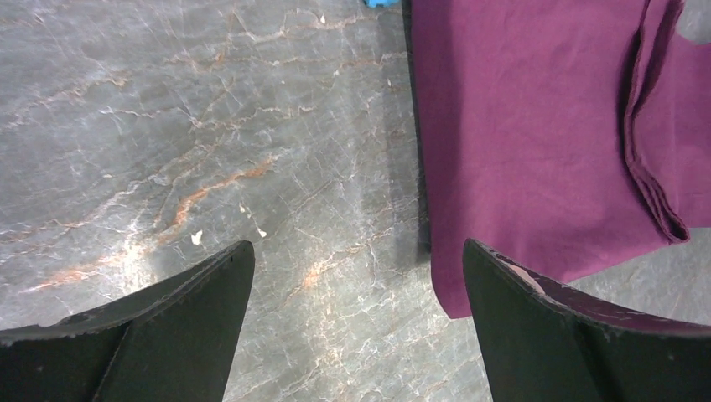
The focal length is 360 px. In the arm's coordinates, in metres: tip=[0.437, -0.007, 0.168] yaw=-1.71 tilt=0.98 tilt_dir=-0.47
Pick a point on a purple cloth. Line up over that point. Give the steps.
Purple cloth: at (563, 83)
Where the gripper would land: (272, 230)
Gap right in the picture ≈ 0.275 m
Gap up in the picture ≈ 0.141 m
Picture right, in the arm's axes = (cos(yaw), sin(yaw)) = (cos(-1.71), sin(-1.71)) = (-0.139, -0.990)
Picture up, in the arm's axes = (-sin(yaw), cos(yaw)) = (0.990, -0.139)
Move = gap right * picture right + gap up * picture up = 0.275 * (-0.139, -0.990) + 0.141 * (0.990, -0.139) = (0.101, -0.292) m
Goal = tip + move = (0.437, -0.007) + (0.101, -0.292) = (0.538, -0.299) m
Distance to move = sqrt(0.101^2 + (-0.292)^2) = 0.309 m
Lined up already (within 0.02 m)? 0.309 >= 0.02, so no
